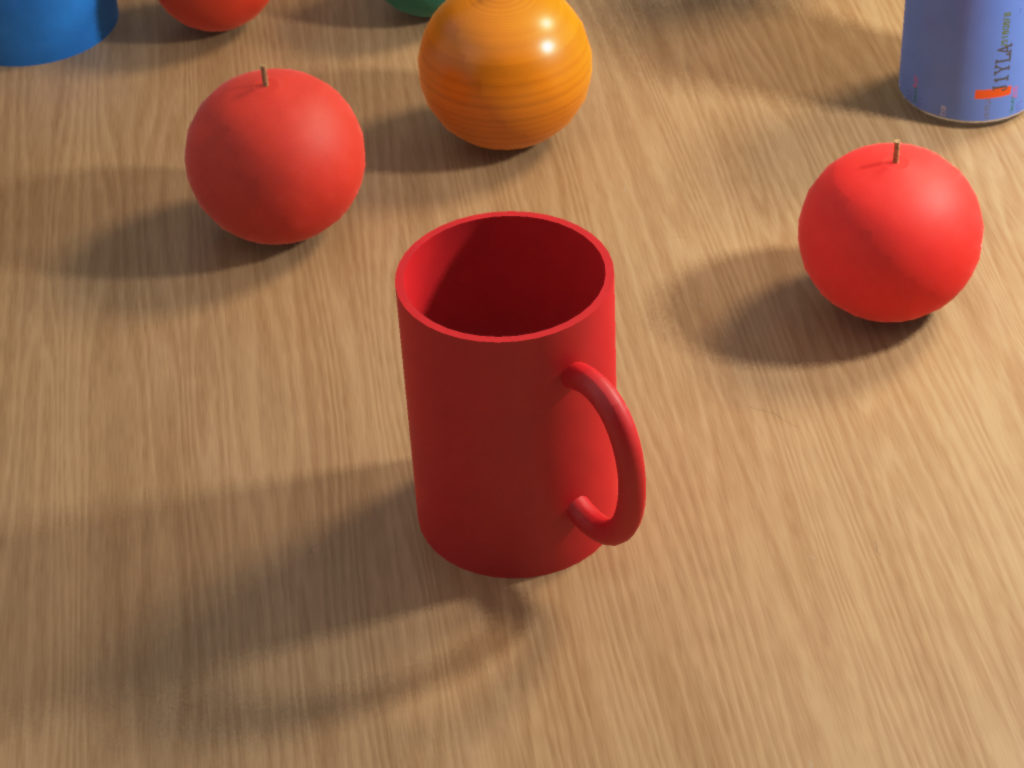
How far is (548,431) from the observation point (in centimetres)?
77.2

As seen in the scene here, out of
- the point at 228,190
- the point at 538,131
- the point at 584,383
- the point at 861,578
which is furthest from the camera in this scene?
the point at 538,131

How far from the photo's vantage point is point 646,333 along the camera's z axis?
3.032 feet

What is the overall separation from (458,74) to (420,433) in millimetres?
254

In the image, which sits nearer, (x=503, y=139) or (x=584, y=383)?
(x=584, y=383)

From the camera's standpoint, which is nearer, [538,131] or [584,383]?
[584,383]

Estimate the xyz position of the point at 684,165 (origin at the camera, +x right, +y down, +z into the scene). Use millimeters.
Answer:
(80, -102, 1021)

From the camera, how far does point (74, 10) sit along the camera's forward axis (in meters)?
1.110

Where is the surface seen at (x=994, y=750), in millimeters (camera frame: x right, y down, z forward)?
(163, 124, 740)

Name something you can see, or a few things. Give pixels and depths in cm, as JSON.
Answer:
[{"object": "mug", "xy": [516, 397], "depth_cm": 75.9}]

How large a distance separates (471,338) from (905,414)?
21.7 centimetres

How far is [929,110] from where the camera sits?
1.036 metres

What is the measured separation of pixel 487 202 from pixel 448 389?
255 millimetres

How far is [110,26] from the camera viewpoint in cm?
113.8

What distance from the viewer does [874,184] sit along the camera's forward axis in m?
0.883

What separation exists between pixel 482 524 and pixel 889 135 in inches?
13.53

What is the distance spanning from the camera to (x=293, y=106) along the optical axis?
94.3 centimetres

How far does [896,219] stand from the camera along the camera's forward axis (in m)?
0.876
